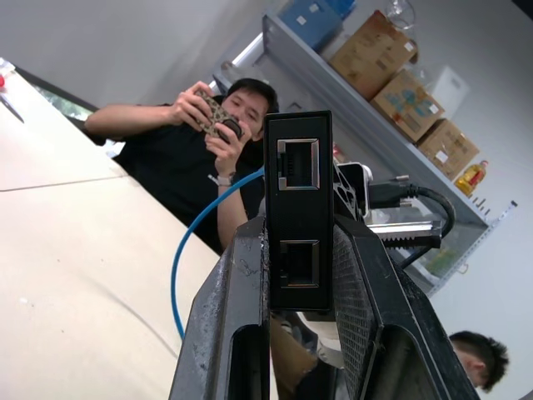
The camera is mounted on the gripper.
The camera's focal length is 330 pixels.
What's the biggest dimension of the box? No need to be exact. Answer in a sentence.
It measures roughly 6 cm.
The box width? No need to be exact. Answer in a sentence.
My estimate is 2 cm.
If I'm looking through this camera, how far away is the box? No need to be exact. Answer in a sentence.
The depth is 9 cm.
